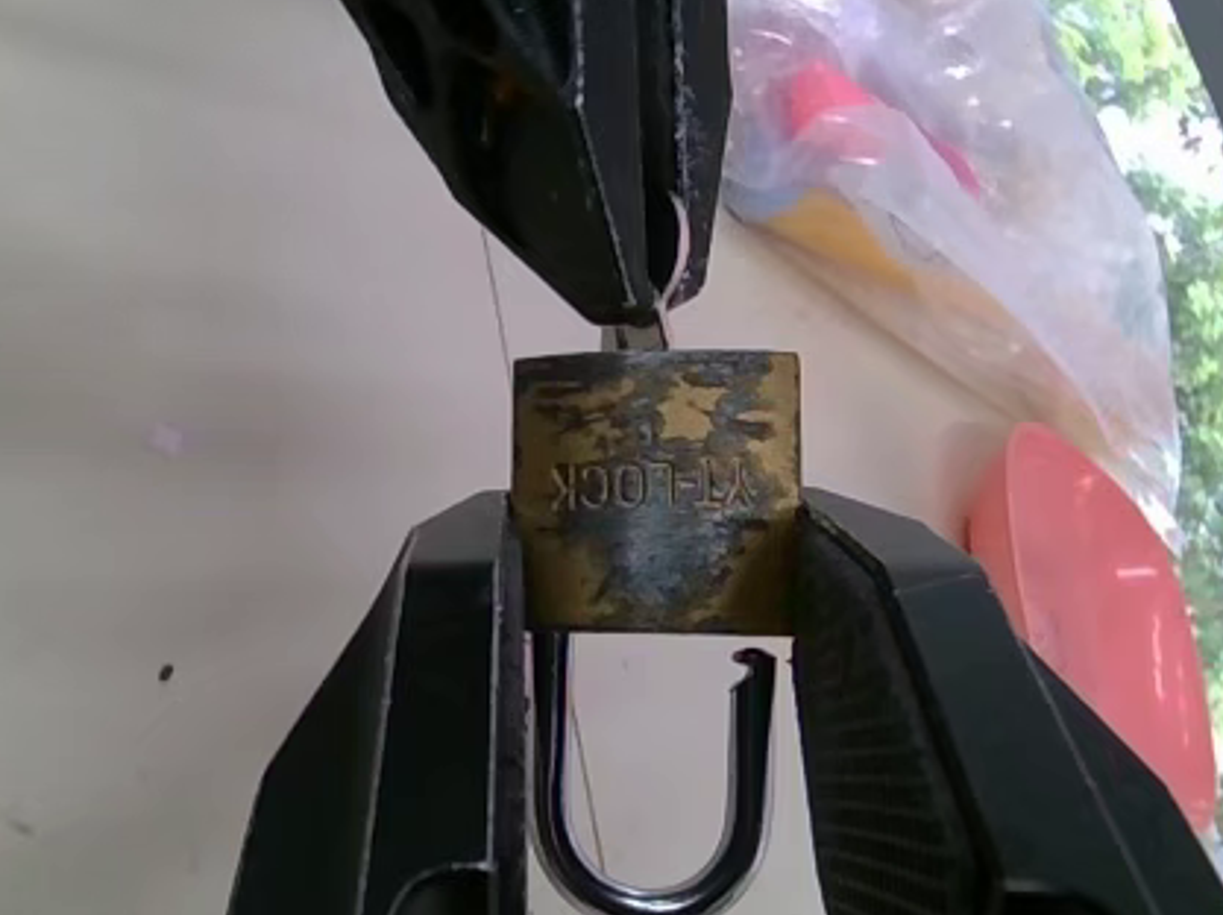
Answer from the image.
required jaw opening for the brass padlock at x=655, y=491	2.3 centimetres.
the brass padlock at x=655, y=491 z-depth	9.5 centimetres.
